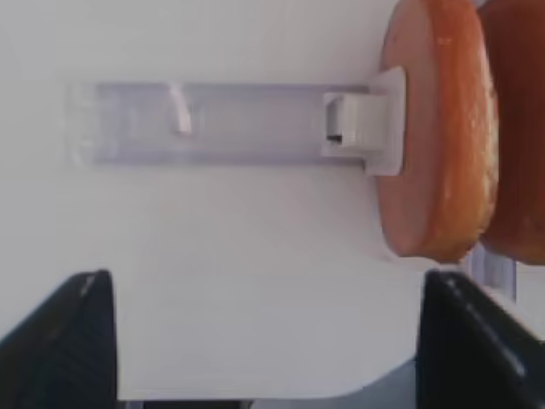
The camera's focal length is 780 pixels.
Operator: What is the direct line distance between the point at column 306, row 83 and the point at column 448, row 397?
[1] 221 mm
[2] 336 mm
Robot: [1]
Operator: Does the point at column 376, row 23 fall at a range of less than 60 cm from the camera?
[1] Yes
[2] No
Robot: [1]
